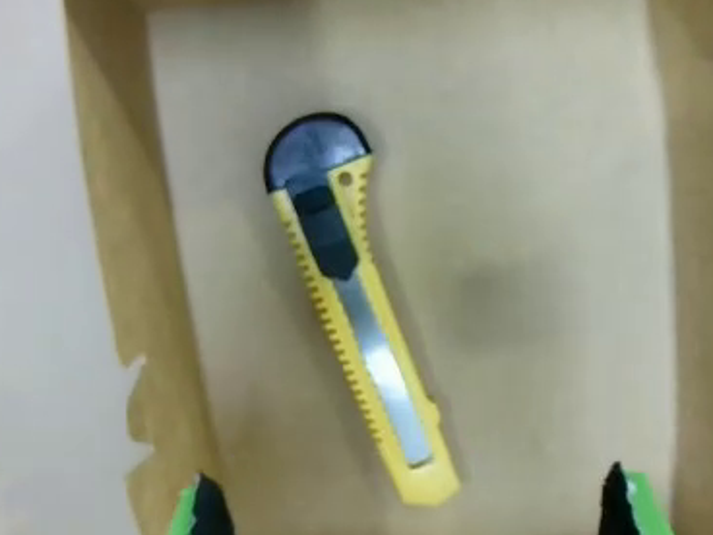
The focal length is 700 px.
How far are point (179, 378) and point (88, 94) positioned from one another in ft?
0.31

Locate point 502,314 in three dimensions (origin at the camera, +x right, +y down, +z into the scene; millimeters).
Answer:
(52, 17, 248)

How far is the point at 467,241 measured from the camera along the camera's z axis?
0.24 metres

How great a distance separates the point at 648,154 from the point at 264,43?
0.469 ft

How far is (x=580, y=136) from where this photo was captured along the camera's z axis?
0.24 m

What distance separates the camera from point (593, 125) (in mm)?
240

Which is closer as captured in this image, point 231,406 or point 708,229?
point 708,229

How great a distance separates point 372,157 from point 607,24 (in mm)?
99

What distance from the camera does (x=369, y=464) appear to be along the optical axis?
25.4cm

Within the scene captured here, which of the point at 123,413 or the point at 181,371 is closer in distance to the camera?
the point at 181,371

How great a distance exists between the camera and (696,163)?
223 millimetres

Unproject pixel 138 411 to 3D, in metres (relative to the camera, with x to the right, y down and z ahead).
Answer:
(-0.055, 0.036, 0.170)

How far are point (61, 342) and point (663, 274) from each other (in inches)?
8.92

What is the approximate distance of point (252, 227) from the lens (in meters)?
0.24

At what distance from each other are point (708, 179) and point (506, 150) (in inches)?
2.79

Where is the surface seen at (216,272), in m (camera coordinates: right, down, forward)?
(-0.049, 0.002, 0.245)

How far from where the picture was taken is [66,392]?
0.818 ft

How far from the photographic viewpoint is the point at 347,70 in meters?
0.24

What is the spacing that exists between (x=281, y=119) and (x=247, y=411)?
10.5 cm

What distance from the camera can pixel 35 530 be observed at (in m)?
0.26
